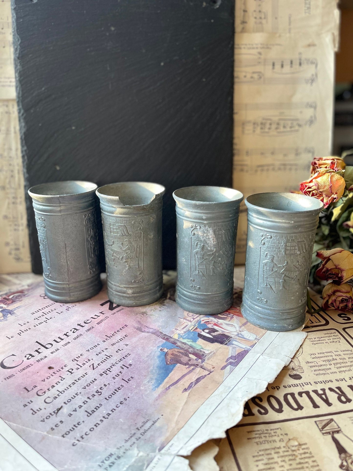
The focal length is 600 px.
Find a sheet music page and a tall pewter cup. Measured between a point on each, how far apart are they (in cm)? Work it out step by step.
Sheet music page: at (280, 111), depth ≈ 60.7 cm
Tall pewter cup: at (278, 258), depth ≈ 48.8 cm
Difference across the image ≈ 14.4 cm
Depth difference = 60.7 − 48.8 = 11.9 cm
Straight-line distance = √(difference across the image² + depth difference²) = √(14.4² + 11.9²) = 18.7 cm
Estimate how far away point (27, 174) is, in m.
0.585
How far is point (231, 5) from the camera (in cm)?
56.7
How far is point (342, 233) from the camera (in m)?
0.554
